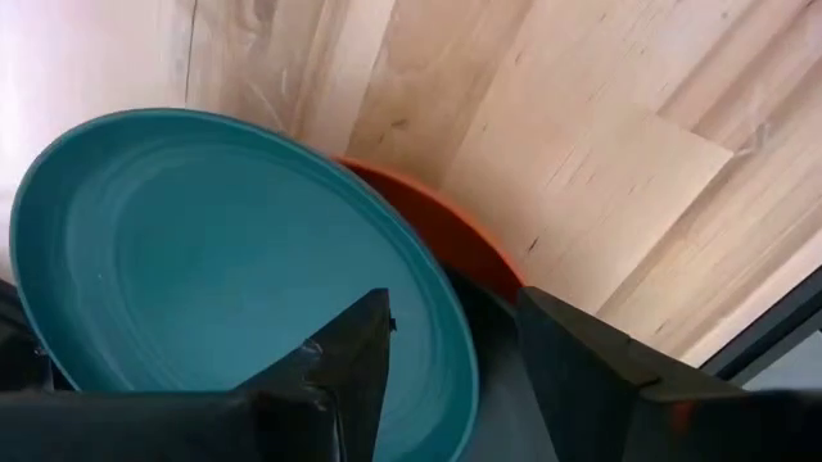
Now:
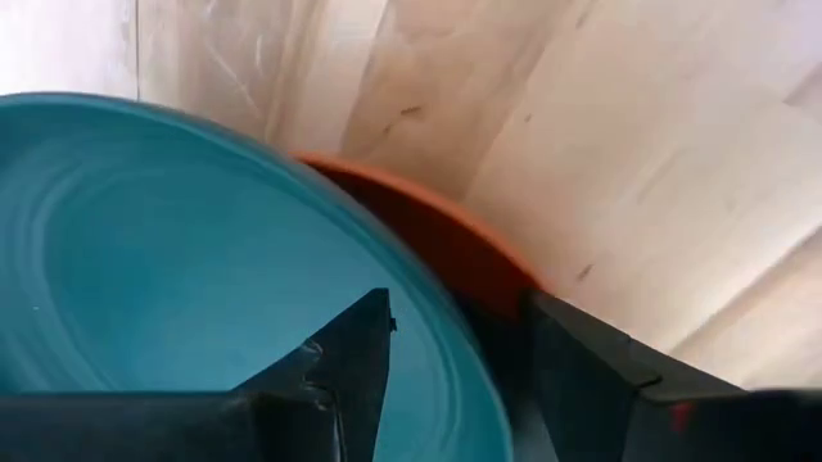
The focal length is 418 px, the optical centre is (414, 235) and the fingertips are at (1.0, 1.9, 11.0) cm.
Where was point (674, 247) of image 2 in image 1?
[596, 221]
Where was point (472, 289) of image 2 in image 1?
[455, 262]
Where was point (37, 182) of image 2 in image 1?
[119, 178]
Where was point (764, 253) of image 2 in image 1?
[658, 224]
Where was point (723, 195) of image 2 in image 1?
[624, 183]
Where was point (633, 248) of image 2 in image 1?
[567, 223]
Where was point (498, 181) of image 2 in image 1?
[466, 174]
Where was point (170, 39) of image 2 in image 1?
[215, 71]
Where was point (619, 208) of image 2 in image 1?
[554, 194]
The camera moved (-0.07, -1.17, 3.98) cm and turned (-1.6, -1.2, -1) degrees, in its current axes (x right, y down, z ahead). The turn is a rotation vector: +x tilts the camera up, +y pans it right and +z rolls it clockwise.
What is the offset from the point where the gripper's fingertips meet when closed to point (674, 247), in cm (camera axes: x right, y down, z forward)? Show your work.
Match in image 1: (596, 221)
Lens distortion: small
With the camera's turn undone = (596, 221) rotated by (1.6, 1.2, 1) degrees = (607, 212)
Disparity in x = 607 - 674 = -67 px
Pixels from centre = 607 - 414 = 193 px
Depth = (focal length · move right - pixels from centre · move ahead) / disparity = (418 · (-0.07) - 193 · 3.98) / (-67) = (-29.26 - 768.14) / (-67) = -797.4 / (-67) = 11.9 cm
Right of the camera = (x - centre x) · depth / focal length = (674 - 414) · 11.9 / 418 = 7.4 cm
Down from the camera = (y - centre y) · depth / focal length = (247 - 235) · 11.9 / 418 = 0.3 cm
Offset = (right, down, depth) - fingertips = (7.4, 0.3, 11.9) - (1.0, 1.9, 11.0) = (6.4, -1.6, 0.9) cm
Between the fingers? no
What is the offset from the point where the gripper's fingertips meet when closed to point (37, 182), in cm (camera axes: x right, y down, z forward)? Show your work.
Match in image 1: (119, 178)
Lens distortion: small
With the camera's turn undone = (119, 178) rotated by (1.6, 1.2, 1) degrees = (132, 162)
Disparity in x = 132 - 37 = 95 px
Pixels from centre = 132 - 414 = -282 px
Depth = (focal length · move right - pixels from centre · move ahead) / disparity = (418 · (-0.07) - (-282) · 3.98) / 95 = (-29.26 - (-1122.36)) / 95 = 1093.1 / 95 = 11.5 cm
Right of the camera = (x - centre x) · depth / focal length = (37 - 414) · 11.5 / 418 = -10.4 cm
Down from the camera = (y - centre y) · depth / focal length = (182 - 235) · 11.5 / 418 = -1.5 cm
Offset = (right, down, depth) - fingertips = (-10.4, -1.5, 11.5) - (1.0, 1.9, 11.0) = (-11.4, -3.4, 0.5) cm
Between the fingers? no
